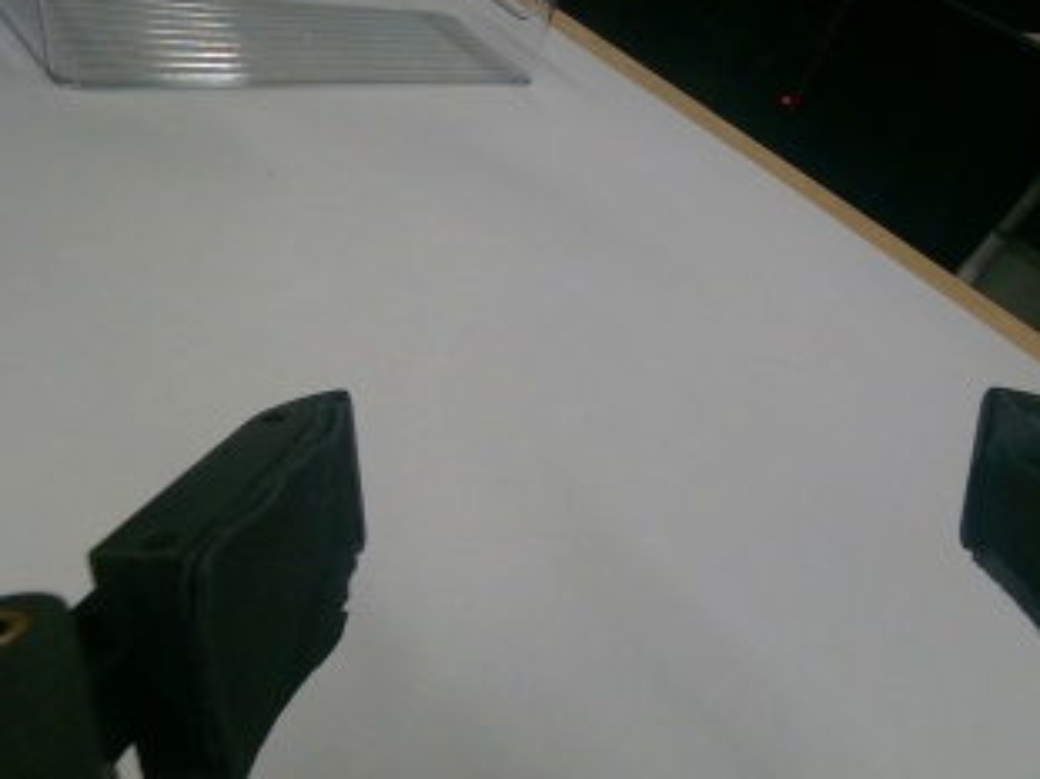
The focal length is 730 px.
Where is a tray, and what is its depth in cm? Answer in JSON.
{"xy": [252, 38], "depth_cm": 35.5}
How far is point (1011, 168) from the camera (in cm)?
150.5
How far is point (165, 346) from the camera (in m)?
0.203
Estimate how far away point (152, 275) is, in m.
0.220
